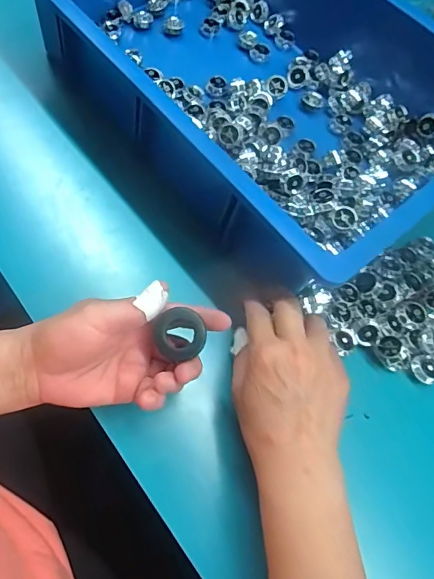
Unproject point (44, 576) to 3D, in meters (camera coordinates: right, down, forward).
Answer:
(-0.137, 0.221, 0.345)

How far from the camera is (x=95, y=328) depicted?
0.975ft

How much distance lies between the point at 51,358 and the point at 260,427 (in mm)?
155

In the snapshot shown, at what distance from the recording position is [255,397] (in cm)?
33.4

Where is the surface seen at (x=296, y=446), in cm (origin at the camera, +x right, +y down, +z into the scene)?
(4.9, 10.4, 32.1)

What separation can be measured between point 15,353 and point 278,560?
21.9cm

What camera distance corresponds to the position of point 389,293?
44.0 cm

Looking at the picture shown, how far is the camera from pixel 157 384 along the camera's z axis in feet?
1.035

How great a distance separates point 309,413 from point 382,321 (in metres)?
0.156

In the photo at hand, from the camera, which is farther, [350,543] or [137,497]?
[137,497]

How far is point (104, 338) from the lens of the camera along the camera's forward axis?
30.6cm

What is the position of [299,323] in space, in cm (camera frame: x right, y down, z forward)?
(5.7, 2.4, 35.2)

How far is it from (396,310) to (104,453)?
367mm

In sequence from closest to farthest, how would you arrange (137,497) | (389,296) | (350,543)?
1. (350,543)
2. (389,296)
3. (137,497)

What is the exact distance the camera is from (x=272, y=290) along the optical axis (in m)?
0.400

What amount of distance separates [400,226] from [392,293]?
0.097 meters

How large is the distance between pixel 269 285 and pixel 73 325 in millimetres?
179

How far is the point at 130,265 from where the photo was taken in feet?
1.363

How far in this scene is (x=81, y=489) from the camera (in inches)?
20.68

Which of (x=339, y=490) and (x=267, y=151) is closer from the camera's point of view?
(x=339, y=490)

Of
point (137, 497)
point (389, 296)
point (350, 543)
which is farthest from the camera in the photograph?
point (137, 497)

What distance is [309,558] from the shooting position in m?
0.303
